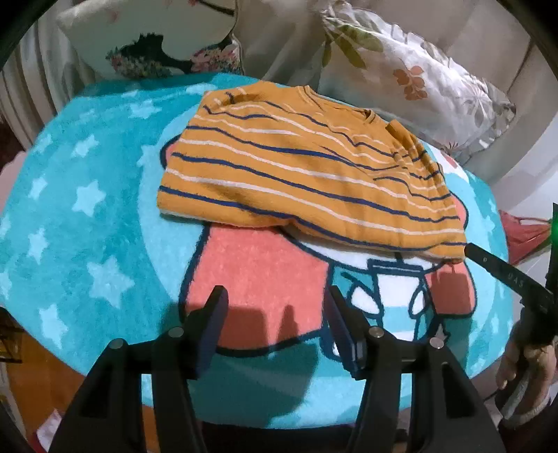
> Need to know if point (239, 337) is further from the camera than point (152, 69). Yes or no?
no
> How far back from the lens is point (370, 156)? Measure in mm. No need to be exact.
256 mm
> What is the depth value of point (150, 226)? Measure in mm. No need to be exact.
194 mm
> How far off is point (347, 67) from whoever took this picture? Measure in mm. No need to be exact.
279 mm
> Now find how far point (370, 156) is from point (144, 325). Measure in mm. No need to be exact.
326 mm
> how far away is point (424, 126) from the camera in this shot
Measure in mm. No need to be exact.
333 mm
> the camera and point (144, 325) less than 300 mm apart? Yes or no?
yes
